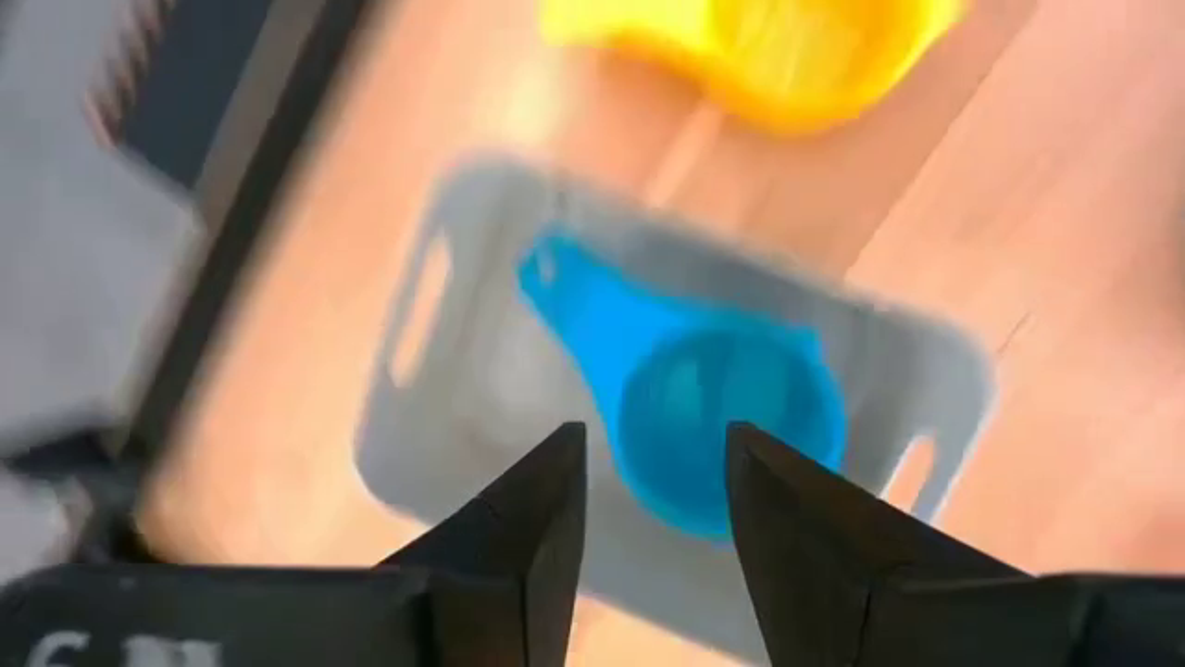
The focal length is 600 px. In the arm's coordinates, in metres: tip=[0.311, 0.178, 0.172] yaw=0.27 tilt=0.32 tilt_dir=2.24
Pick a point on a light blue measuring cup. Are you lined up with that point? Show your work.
Light blue measuring cup: pixel (693, 367)
Spot straight below the gripper: (666, 373)
Offset right in the image ≈ 0.010 m
Offset up in the image ≈ 0.002 m
Image right, in the arm's axes = (cos(yaw), sin(yaw)) = (cos(0.27), sin(0.27)) = (0.964, 0.267)
Image up, in the arm's axes = (-sin(yaw), cos(yaw)) = (-0.267, 0.964)
Move = offset right × image right + offset up × image up = 0.010 × (0.964, 0.267) + 0.002 × (-0.267, 0.964) = (0.009, 0.005) m
Goal = tip + move = (0.311, 0.178) + (0.009, 0.005) = (0.320, 0.183) m
Length of the move = √(0.009² + 0.005²) = 0.010 m
Lined up (within 0.02 m)? 0.010 < 0.02, so yes
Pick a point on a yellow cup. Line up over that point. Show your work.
Yellow cup: pixel (797, 62)
Spot straight below the gripper: (666, 373)
Offset right in the image ≈ 0.046 m
Offset up in the image ≈ 0.115 m
Image right, in the arm's axes = (cos(yaw), sin(yaw)) = (cos(0.27), sin(0.27)) = (0.964, 0.267)
Image up, in the arm's axes = (-sin(yaw), cos(yaw)) = (-0.267, 0.964)
Move = offset right × image right + offset up × image up = 0.046 × (0.964, 0.267) + 0.115 × (-0.267, 0.964) = (0.014, 0.123) m
Goal = tip + move = (0.311, 0.178) + (0.014, 0.123) = (0.325, 0.301) m
Length of the move = √(0.014² + 0.123²) = 0.124 m
Lined up already (within 0.02 m)? 0.124 ≥ 0.02, so no
